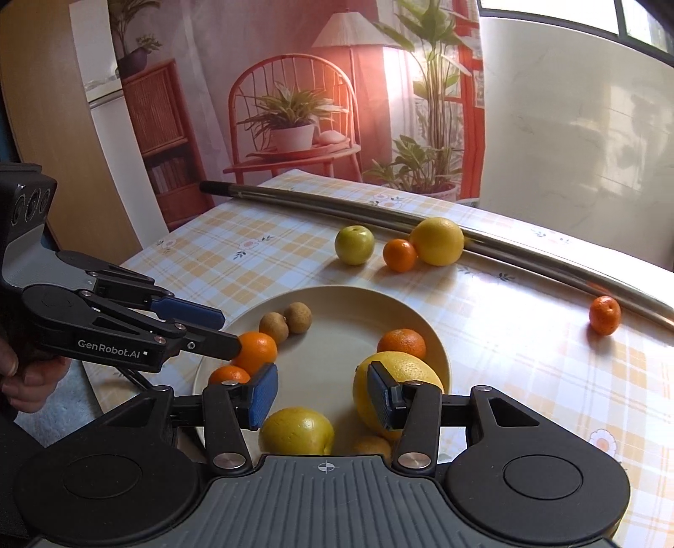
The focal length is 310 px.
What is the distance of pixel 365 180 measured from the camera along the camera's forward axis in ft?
3.471

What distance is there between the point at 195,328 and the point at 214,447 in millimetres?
140

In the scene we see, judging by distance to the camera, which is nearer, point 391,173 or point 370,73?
point 370,73

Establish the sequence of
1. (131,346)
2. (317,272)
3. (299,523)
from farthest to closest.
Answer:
(317,272) → (131,346) → (299,523)

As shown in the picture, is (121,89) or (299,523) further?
(121,89)

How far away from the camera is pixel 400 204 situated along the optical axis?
1.649 feet

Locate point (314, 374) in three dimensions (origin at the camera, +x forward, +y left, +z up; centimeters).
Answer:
(26.3, 0.8, -6.8)

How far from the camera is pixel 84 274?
172 millimetres

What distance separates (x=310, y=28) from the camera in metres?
0.698

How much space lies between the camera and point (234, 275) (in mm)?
396

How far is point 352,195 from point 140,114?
0.797m

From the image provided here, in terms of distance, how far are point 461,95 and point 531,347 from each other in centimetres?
102.0

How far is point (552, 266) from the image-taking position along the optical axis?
29.3 centimetres

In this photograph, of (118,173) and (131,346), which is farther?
(118,173)

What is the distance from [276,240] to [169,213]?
2.526 feet

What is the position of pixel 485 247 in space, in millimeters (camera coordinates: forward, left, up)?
(342, -194, 57)

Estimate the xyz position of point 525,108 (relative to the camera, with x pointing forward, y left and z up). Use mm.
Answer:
(922, -822, 762)

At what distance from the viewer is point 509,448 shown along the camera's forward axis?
55mm

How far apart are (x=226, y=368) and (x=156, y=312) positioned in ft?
0.233

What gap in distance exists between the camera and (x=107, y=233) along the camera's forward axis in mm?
970

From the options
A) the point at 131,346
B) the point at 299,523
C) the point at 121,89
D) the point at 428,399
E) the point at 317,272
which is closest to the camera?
the point at 299,523

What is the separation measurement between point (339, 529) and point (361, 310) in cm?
26.2

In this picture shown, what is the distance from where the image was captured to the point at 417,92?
0.866 m
